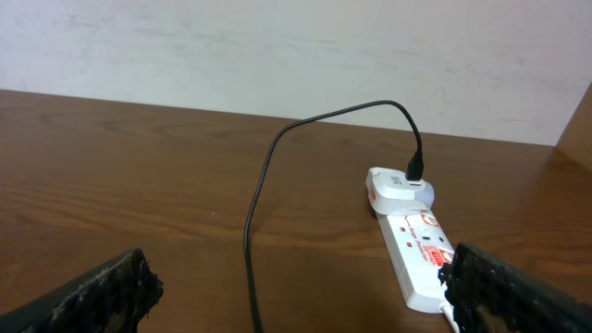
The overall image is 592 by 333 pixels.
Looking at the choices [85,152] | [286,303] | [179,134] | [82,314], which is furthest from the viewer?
[179,134]

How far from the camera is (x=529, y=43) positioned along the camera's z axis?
0.54m

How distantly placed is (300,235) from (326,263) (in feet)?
0.15

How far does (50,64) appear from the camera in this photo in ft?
1.87

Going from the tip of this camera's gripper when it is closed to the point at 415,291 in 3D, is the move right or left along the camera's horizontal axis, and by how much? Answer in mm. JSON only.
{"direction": "right", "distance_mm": 107}

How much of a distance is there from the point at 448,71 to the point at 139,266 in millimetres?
618

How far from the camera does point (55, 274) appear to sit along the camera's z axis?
26.4 centimetres

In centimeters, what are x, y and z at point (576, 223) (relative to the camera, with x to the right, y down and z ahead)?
(39.5, 8.1, 41.4)

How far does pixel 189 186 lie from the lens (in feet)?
1.28

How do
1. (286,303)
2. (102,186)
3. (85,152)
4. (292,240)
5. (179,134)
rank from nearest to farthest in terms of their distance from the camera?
(286,303) → (292,240) → (102,186) → (85,152) → (179,134)

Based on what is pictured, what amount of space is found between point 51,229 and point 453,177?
54.4 centimetres

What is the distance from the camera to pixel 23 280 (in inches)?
10.10

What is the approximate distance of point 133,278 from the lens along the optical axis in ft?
0.29

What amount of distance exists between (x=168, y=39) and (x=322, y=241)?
0.46 metres

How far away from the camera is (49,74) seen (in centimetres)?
57.8

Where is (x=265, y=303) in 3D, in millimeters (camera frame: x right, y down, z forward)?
(-24, 120, 259)

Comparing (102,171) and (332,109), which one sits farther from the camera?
(332,109)

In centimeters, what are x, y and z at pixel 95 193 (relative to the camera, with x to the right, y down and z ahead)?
(-24.0, 3.5, 36.2)

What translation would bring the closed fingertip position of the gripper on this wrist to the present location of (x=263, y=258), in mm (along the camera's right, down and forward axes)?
(-30, 59, 207)

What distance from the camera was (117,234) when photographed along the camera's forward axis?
0.31 metres

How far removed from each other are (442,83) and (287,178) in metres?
0.37

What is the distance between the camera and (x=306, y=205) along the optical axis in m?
0.38

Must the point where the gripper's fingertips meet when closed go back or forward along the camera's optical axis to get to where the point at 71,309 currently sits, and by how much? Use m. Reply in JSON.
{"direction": "back", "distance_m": 0.029}

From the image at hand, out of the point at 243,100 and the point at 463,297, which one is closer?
the point at 463,297

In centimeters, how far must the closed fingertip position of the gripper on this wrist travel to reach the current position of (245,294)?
19.2

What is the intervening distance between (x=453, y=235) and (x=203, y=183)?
0.32 m

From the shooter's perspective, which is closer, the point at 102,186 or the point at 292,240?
the point at 292,240
